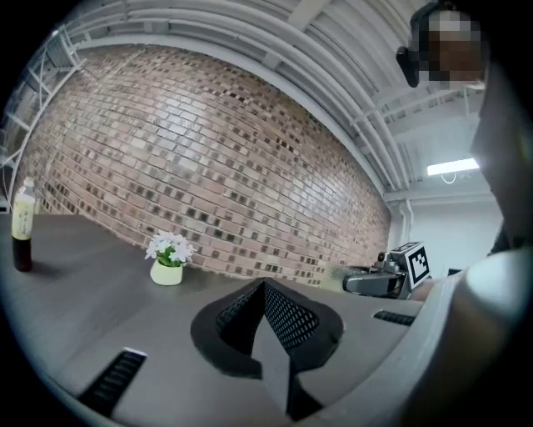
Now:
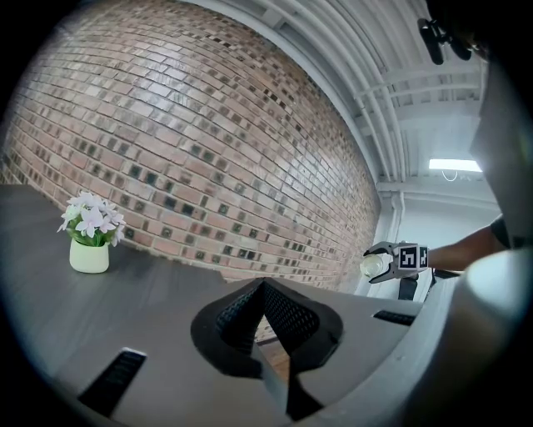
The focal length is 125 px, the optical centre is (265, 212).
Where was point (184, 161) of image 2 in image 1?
[226, 204]
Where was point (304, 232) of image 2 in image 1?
[315, 248]
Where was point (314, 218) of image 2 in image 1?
[323, 236]
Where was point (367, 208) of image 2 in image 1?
[375, 220]
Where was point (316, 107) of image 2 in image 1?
[318, 142]
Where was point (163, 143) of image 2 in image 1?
[210, 192]
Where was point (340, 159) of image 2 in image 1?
[343, 182]
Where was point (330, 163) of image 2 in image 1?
[334, 188]
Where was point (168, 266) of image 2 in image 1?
[217, 278]
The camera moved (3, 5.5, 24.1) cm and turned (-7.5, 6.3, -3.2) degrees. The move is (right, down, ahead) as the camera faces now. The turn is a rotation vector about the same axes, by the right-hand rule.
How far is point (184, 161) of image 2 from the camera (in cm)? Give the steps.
Match in image 1: (226, 204)
Lens distortion: too large to triangulate
Depth ≈ 44.3 cm
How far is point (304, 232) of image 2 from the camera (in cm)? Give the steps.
Match in image 1: (315, 248)
Lens distortion: small
With the camera's turn undone = (315, 248) rotated by (7.5, -6.3, 3.2) degrees = (297, 232)
Parallax in x = 297 − 304 = -7 px, too small to triangulate
Depth ≈ 87.1 cm
